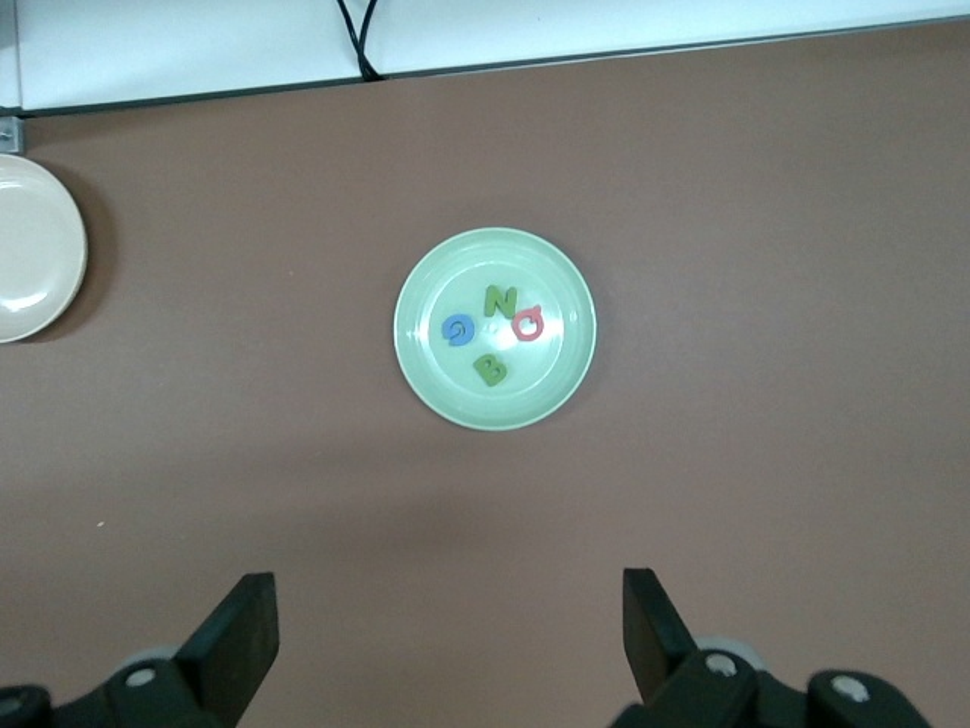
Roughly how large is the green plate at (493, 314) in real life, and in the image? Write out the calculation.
Physical span ≈ 20.0 cm
Edges: (494, 228), (494, 429)
Span in pixels = 429 - 228 = 201 px
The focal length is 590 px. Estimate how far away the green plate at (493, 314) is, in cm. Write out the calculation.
Distance from the camera = focal length · physical span / span in pixels = 590 · 20.0 / 201 = 58.7 cm
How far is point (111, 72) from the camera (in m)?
0.630
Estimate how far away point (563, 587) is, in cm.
59.1
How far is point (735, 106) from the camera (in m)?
0.583
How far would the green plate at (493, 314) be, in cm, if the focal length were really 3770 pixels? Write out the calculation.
Distance from the camera = focal length · physical span / span in pixels = 3770 · 20.0 / 201 = 375.1 cm
